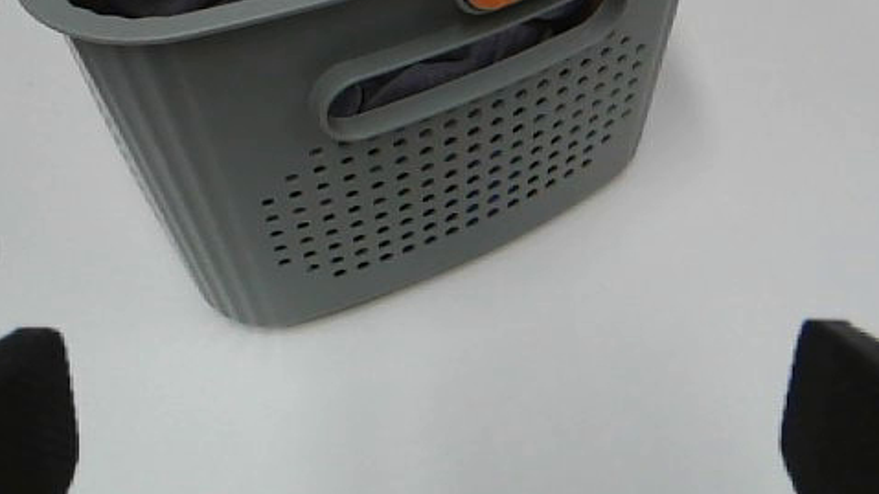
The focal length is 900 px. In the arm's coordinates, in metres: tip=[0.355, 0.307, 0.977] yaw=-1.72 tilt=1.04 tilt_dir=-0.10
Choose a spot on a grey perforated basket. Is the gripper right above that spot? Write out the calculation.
Grey perforated basket: pixel (453, 173)
Spot straight below the gripper: below the image
Offset right in the image ≈ 0.000 m
Offset up in the image ≈ 0.167 m
Image right, in the arm's axes = (cos(yaw), sin(yaw)) = (cos(-1.72), sin(-1.72)) = (-0.149, -0.989)
Image up, in the arm's axes = (-sin(yaw), cos(yaw)) = (0.989, -0.149)
Move = offset right × image right + offset up × image up = 0.000 × (-0.149, -0.989) + 0.167 × (0.989, -0.149) = (0.165, -0.025) m
Goal = tip + move = (0.355, 0.307) + (0.165, -0.025) = (0.520, 0.282) m
Distance to move = √(0.165² + (-0.025)²) = 0.167 m
Lined up (within 0.02 m)? 0.167 ≥ 0.02, so no
